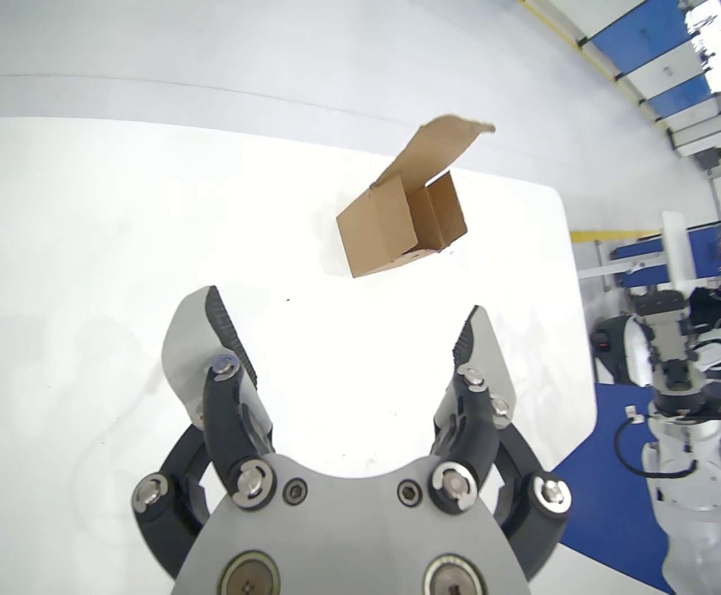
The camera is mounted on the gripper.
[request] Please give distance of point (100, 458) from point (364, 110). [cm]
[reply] 152.7 cm
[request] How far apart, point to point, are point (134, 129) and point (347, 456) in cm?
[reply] 40.9 cm
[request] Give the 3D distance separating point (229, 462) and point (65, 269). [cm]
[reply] 26.6 cm
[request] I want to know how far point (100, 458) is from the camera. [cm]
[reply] 20.9 cm
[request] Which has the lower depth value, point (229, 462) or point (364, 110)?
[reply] Point (229, 462)
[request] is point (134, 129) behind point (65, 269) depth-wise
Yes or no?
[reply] Yes
